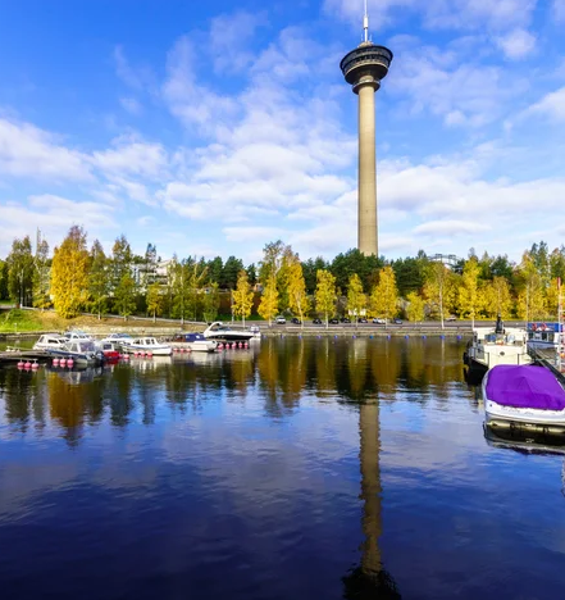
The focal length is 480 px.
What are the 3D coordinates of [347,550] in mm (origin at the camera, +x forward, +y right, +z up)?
(11365, 1625, -6248)

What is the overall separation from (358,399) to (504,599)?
22.5m

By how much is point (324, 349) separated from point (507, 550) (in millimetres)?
59346

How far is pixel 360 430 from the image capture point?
23.6 meters

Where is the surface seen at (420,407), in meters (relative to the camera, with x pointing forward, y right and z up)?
(29.34, 8.72, -6.80)

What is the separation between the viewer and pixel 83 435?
22.8 m

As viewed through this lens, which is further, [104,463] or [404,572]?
[104,463]

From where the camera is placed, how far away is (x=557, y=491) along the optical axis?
15.6m

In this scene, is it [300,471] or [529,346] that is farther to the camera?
[529,346]

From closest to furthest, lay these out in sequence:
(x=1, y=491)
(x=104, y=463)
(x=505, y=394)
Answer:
(x=1, y=491), (x=104, y=463), (x=505, y=394)

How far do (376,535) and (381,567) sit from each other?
5.24 ft

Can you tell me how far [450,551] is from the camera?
37.0ft

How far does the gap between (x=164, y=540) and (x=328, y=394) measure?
75.6 feet

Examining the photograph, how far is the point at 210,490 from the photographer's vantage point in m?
15.5

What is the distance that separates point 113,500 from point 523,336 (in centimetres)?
5202

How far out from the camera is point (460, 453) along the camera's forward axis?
19727 mm

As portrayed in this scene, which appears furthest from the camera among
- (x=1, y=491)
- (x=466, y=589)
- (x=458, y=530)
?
(x=1, y=491)

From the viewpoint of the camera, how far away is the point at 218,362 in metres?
56.7

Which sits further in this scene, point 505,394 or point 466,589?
point 505,394

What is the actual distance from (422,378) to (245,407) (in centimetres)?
1904

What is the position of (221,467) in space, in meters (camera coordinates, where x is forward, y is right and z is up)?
(17.94, -2.37, -6.48)

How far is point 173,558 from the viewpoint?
437 inches

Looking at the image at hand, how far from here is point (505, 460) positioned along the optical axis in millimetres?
18727
